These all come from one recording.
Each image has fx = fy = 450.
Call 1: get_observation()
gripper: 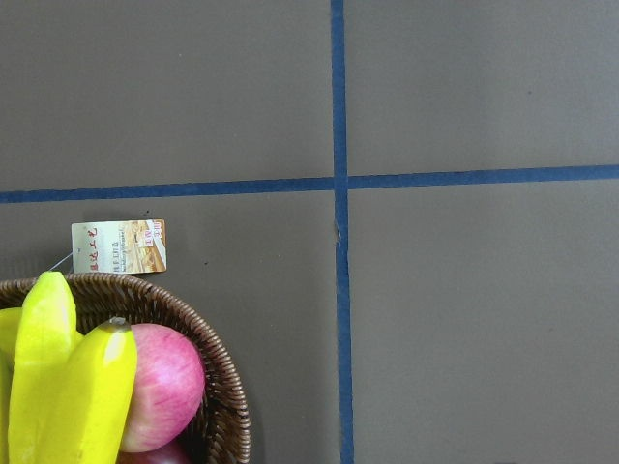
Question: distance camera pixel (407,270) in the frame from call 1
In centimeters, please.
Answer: About 34.1 centimeters.

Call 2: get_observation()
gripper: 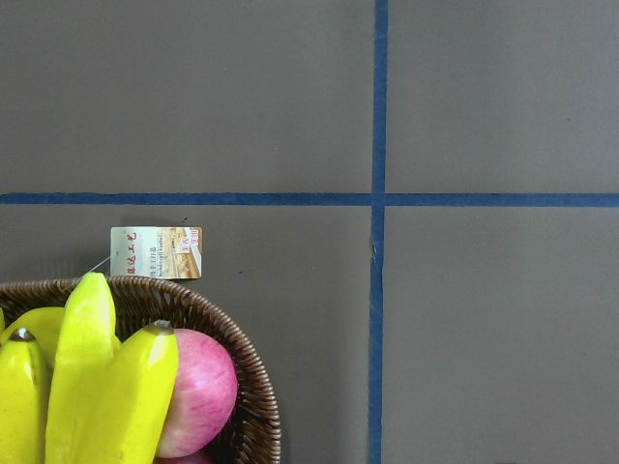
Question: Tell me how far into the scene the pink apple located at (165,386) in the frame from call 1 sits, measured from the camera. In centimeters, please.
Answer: 28.2 centimeters, roughly.

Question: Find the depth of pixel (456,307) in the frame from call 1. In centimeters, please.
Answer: I'd say 33.7 centimeters.

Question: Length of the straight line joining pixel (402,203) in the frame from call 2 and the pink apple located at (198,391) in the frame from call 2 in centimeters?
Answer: Approximately 20.1 centimeters.

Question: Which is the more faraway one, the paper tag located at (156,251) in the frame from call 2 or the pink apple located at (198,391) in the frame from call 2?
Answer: That's the paper tag.

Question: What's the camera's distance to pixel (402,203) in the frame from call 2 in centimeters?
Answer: I'd estimate 35.0 centimeters.

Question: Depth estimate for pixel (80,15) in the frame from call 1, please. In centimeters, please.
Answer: 37.6 centimeters, roughly.

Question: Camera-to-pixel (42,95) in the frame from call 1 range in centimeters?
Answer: Roughly 38.1 centimeters from the viewpoint.

